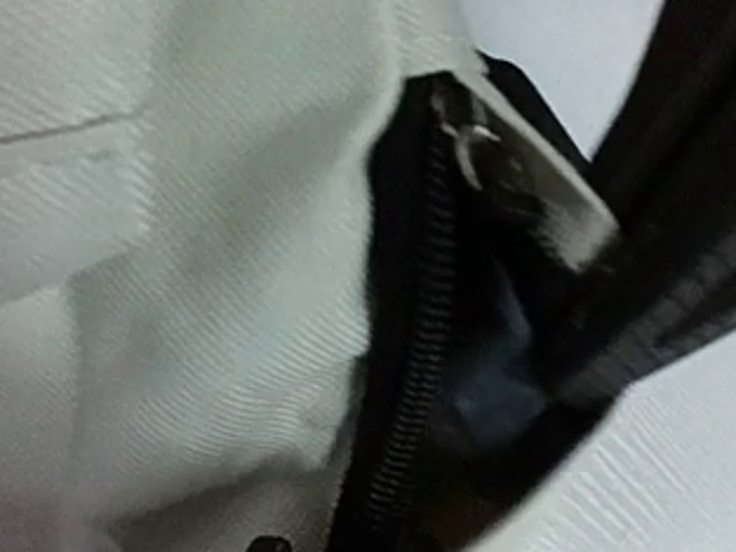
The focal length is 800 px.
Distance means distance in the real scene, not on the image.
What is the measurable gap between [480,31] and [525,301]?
5.71 inches

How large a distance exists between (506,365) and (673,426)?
0.536 ft

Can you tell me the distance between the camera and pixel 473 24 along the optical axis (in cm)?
22.9

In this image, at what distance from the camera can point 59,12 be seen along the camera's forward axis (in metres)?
0.091

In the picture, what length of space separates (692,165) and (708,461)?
7.61 inches

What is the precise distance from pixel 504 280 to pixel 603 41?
0.556ft

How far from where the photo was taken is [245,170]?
0.334ft

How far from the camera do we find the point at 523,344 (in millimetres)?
108

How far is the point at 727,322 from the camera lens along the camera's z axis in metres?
0.108

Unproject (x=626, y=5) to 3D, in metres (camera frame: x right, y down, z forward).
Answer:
(0.089, -0.090, 0.252)

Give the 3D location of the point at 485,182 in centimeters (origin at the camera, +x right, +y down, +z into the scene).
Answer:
(1.5, -1.2, 10.1)

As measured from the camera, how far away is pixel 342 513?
0.103 metres

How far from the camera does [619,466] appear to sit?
0.237 m

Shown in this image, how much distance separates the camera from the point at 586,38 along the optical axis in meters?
0.244

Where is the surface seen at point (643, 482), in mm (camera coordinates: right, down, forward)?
(87, 67, 240)

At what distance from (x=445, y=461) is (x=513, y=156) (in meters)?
0.043

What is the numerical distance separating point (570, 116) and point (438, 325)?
156mm

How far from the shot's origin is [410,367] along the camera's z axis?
4.07 inches
